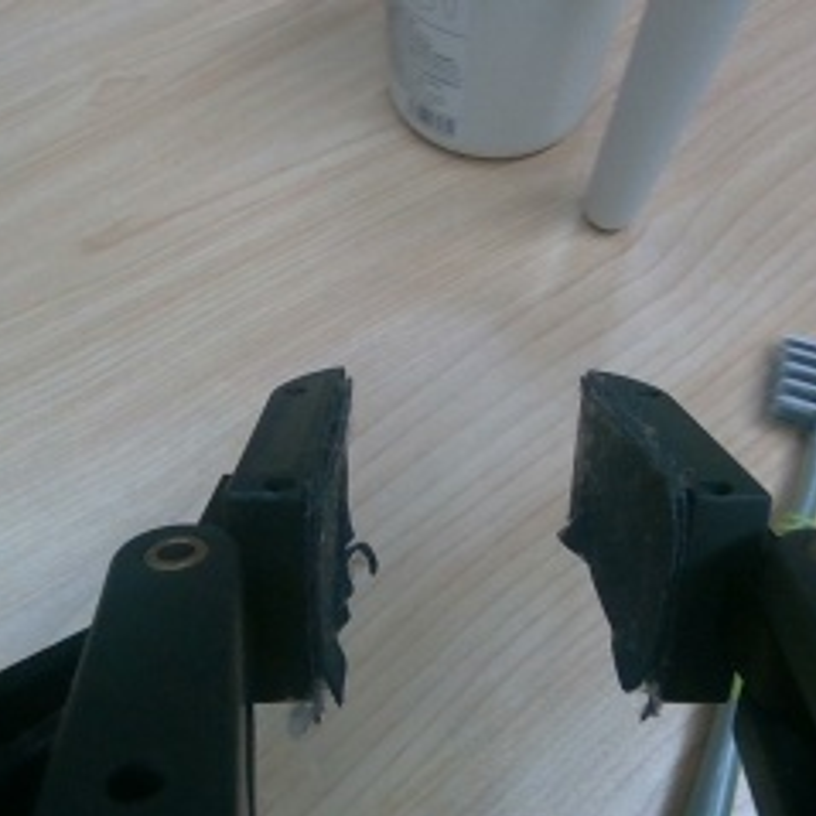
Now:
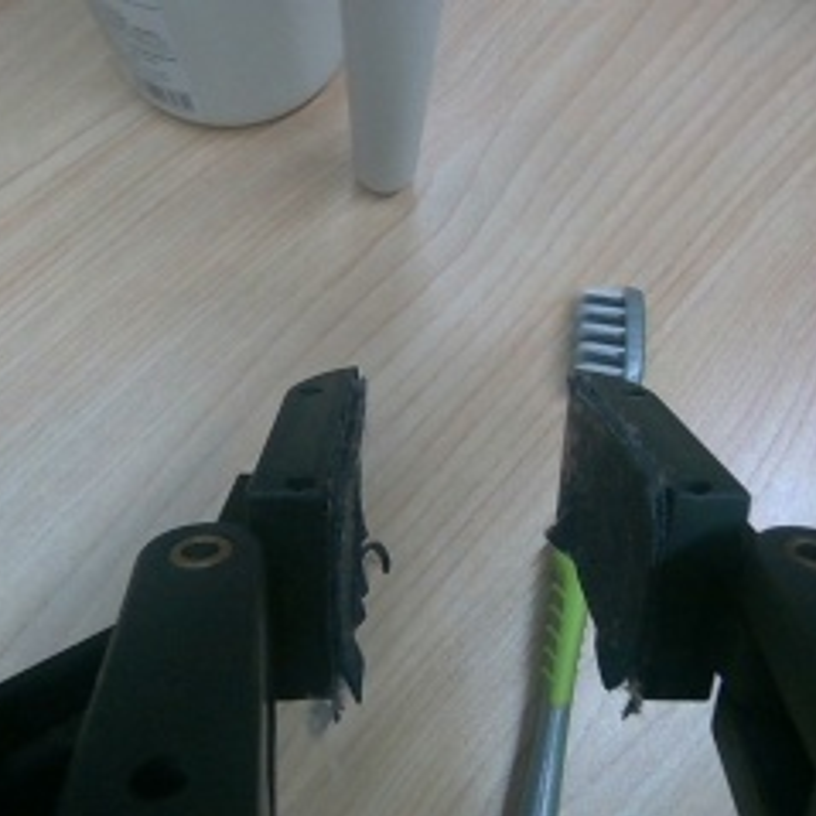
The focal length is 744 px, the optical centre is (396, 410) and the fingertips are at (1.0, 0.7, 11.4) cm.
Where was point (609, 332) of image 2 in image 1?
[812, 374]
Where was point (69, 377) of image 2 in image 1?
[308, 332]
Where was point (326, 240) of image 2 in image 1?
[547, 261]
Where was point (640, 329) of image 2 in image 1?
out of view
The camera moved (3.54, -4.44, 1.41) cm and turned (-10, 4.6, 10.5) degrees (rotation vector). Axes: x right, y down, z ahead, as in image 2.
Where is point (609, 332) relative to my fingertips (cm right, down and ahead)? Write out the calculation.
Same point in image 1: (812, 374)
Lens distortion: small
Corrected for the turn = (812, 374) rotated by (10, -4.6, -10.5) degrees = (724, 176)
Disparity in y = 176 - 332 = -156 px
Pixels from centre = 176 - 410 = -234 px
Depth = (focal length * move down - pixels from centre * move ahead) / disparity = (744 * (-4.44) - (-234) * 1.41) / (-156) = (-3303.36 - (-329.94)) / (-156) = -2973.42 / (-156) = 19.1 cm
Right of the camera = (x - centre x) * depth / focal length = (609 - 396) * 19.1 / 744 = 5.5 cm
Down from the camera = (y - centre y) * depth / focal length = (332 - 410) * 19.1 / 744 = -2.0 cm
From the fingertips = (right, down, depth) - fingertips = (5.5, -2.0, 19.1) - (1.0, 0.7, 11.4) = (4.5, -2.7, 7.7) cm
Between the fingers? no
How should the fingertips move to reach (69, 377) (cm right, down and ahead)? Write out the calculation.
Same point in image 1: (308, 332)
Lens distortion: small
Corrected for the turn = (308, 332) rotated by (10, -4.6, -10.5) degrees = (217, 220)
Disparity in y = 220 - 377 = -157 px
Pixels from centre = 220 - 410 = -190 px
Depth = (focal length * move down - pixels from centre * move ahead) / disparity = (744 * (-4.44) - (-190) * 1.41) / (-157) = (-3303.36 - (-267.9)) / (-157) = -3035.46 / (-157) = 19.3 cm
Right of the camera = (x - centre x) * depth / focal length = (69 - 396) * 19.3 / 744 = -8.5 cm
Down from the camera = (y - centre y) * depth / focal length = (377 - 410) * 19.3 / 744 = -0.9 cm
From the fingertips = (right, down, depth) - fingertips = (-8.5, -0.9, 19.3) - (1.0, 0.7, 11.4) = (-9.5, -1.6, 7.9) cm
Between the fingers? no
